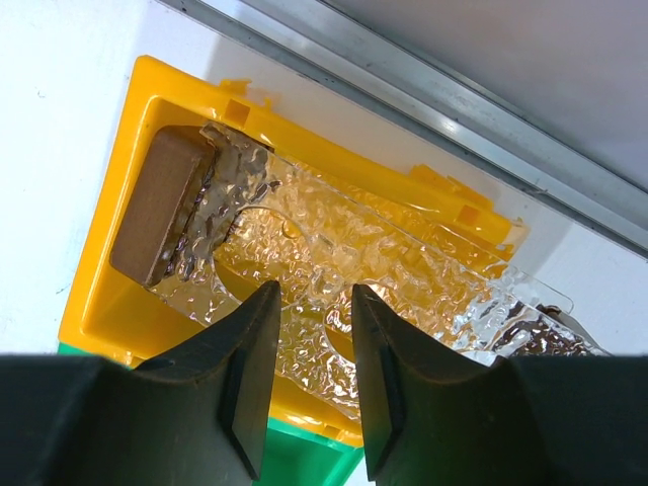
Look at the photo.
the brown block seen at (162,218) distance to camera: 14.1 cm
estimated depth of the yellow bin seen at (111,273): 15.6 cm
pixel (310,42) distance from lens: 21.0 cm
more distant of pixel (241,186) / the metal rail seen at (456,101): the metal rail seen at (456,101)
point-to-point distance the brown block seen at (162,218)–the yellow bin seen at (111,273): 3.7 cm
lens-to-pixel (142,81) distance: 12.7 cm
